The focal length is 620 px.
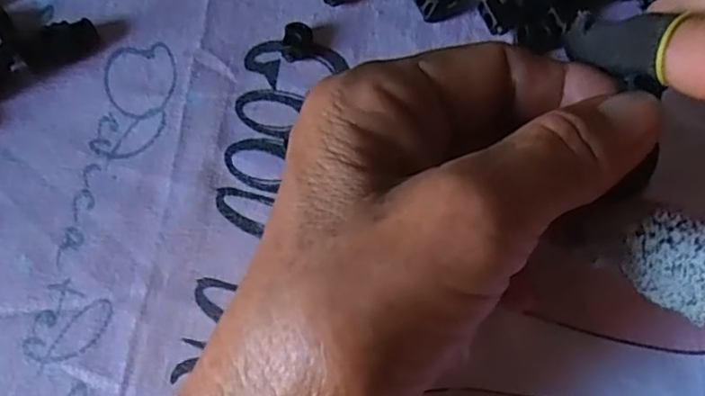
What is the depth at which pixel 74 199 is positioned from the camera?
0.715ft

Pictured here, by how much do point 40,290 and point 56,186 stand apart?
0.037 metres

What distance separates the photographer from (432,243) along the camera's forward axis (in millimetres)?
119

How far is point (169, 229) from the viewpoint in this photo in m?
0.213

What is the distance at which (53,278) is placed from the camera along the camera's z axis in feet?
0.676

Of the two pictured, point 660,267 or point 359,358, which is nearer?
point 359,358

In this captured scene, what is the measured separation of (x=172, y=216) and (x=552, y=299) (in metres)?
0.129

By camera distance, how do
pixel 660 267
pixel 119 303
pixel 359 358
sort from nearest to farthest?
pixel 359 358 < pixel 660 267 < pixel 119 303

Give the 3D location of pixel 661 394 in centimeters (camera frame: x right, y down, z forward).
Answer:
(9.2, 5.9, 18.6)

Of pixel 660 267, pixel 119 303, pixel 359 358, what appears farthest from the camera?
pixel 119 303

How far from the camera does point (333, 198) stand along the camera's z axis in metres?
0.133

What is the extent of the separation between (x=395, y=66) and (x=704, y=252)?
84 mm

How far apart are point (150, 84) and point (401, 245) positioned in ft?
0.504

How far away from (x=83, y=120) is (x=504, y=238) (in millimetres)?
174

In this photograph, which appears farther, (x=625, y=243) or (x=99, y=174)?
(x=99, y=174)

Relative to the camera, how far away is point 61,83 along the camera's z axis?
0.787 ft

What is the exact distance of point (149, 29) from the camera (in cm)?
24.8

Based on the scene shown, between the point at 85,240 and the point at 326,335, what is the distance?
0.130m

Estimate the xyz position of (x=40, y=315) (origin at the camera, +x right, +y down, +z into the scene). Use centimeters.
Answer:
(-10.1, 3.8, 20.1)

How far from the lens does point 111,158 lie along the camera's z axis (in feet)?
0.737

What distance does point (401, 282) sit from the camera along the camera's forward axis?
11.7 centimetres

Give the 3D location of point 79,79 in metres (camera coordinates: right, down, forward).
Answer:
(-0.105, -0.045, 0.240)
